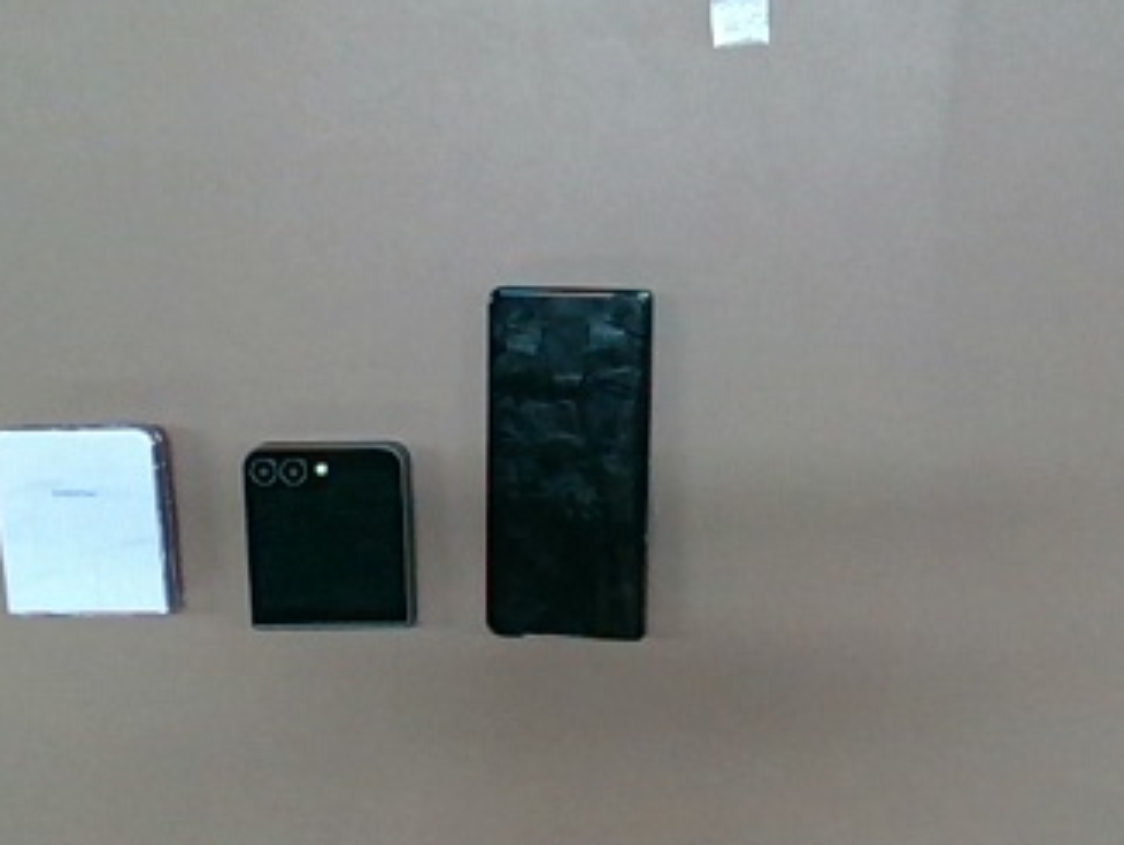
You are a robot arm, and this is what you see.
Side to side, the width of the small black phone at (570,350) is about 0.07 m.
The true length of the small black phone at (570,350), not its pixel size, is 0.15 m.
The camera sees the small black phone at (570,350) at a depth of 0.59 m.
